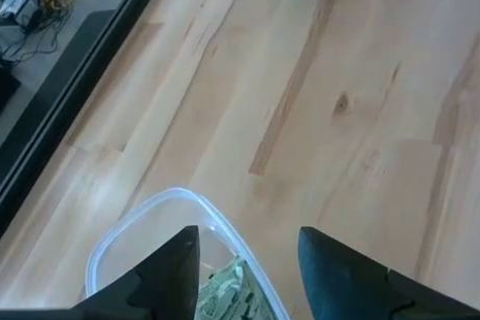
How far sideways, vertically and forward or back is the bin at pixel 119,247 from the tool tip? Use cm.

9.0 centimeters to the left; 8.2 centimeters down; 13.3 centimeters forward

